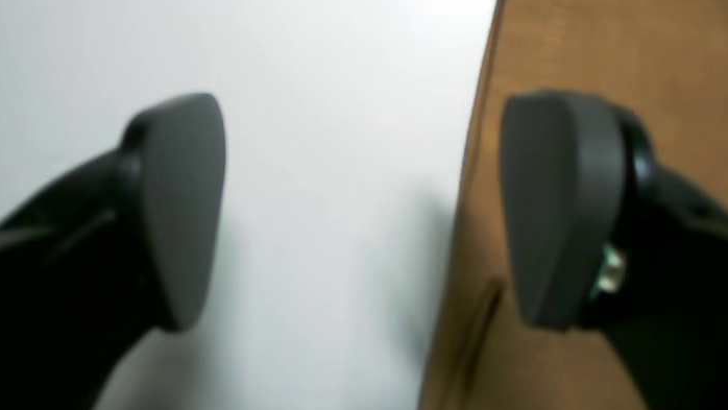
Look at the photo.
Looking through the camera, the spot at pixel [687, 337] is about three inches away.
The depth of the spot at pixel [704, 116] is six inches.
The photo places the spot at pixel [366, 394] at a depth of seven inches.
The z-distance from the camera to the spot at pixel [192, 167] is four inches.
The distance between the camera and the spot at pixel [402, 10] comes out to seven inches.
